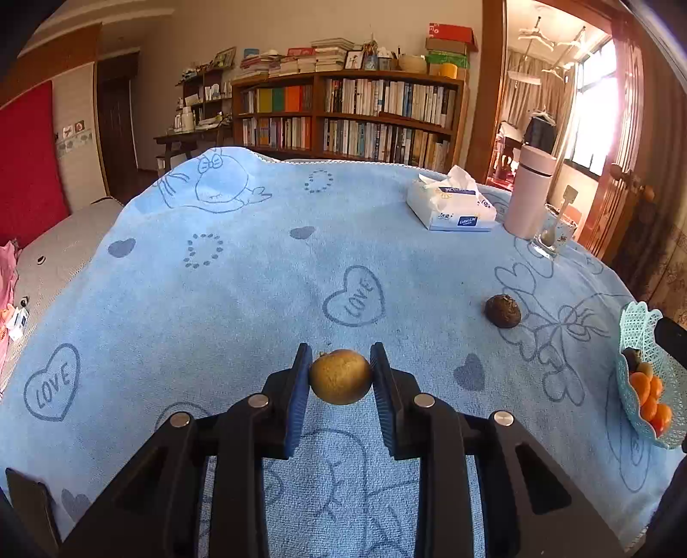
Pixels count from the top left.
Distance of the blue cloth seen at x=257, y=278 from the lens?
0.259 m
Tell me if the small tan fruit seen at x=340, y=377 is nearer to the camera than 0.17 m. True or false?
true
